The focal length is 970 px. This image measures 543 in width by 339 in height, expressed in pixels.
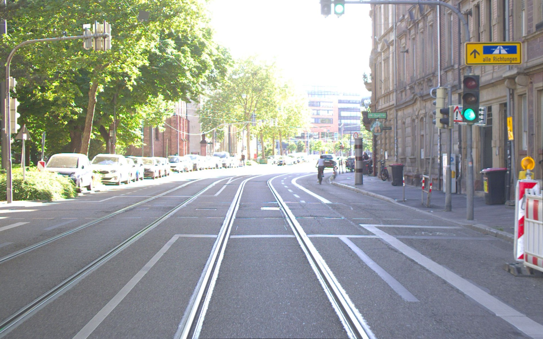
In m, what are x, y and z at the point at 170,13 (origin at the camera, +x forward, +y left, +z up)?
(39.71, 4.05, 6.22)

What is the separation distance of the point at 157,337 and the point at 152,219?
585 inches

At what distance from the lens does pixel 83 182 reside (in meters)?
37.3

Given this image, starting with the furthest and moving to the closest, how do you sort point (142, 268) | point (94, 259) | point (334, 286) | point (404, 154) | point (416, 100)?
1. point (404, 154)
2. point (416, 100)
3. point (94, 259)
4. point (142, 268)
5. point (334, 286)

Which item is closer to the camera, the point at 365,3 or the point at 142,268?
the point at 142,268

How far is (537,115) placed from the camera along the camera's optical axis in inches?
1047

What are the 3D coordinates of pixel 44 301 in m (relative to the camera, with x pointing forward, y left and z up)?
(10.15, 2.36, -1.40)

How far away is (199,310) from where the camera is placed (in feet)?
31.6

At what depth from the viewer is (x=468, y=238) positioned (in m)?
18.2

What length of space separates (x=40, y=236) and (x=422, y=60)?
3101 centimetres

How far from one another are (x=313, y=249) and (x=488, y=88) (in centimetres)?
1812

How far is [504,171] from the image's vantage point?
2825cm

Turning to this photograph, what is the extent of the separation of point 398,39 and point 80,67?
58.0 feet

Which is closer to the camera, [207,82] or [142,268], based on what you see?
[142,268]

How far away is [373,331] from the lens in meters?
8.44

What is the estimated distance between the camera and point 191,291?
10922mm

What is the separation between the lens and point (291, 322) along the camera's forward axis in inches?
353

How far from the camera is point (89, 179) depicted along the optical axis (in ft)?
132

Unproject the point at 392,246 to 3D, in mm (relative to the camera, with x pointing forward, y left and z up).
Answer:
(16154, -2053, -1339)

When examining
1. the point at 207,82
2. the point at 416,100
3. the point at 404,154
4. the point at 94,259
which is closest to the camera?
the point at 94,259

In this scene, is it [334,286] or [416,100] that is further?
[416,100]

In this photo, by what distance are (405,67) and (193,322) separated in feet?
142

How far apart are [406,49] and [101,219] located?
31.1 metres
